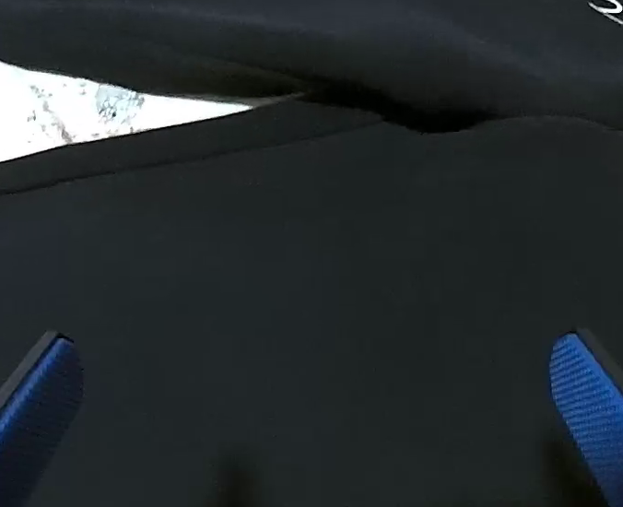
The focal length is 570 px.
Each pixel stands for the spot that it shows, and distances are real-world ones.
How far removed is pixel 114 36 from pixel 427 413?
27.7 cm

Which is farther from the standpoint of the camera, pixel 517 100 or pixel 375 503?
pixel 517 100

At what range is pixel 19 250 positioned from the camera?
23.0 centimetres

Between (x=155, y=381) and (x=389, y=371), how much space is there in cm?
8.3

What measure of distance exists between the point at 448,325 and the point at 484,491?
0.063m

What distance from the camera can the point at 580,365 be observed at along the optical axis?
4.13 inches

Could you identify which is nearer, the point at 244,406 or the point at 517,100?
the point at 244,406

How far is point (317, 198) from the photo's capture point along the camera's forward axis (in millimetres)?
239

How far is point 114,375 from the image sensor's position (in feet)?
0.649

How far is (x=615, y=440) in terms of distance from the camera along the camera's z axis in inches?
3.40

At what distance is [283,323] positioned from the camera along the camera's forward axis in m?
0.208

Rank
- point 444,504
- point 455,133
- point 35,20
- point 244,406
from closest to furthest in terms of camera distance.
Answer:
1. point 444,504
2. point 244,406
3. point 455,133
4. point 35,20

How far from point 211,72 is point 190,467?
208mm

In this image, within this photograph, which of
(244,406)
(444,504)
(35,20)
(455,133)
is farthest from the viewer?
(35,20)

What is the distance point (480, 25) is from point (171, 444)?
268mm

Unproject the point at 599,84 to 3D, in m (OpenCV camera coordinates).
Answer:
(0.150, -0.084, 0.259)

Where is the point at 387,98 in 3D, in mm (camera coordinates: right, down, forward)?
(38, -76, 272)

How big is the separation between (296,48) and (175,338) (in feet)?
0.535

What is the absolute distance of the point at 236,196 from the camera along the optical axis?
0.242m

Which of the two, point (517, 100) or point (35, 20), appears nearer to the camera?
point (517, 100)

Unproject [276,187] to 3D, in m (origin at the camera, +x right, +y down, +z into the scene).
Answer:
(-0.015, -0.028, 0.244)

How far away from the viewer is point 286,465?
0.178 m

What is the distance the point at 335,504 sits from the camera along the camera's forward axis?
0.553 ft
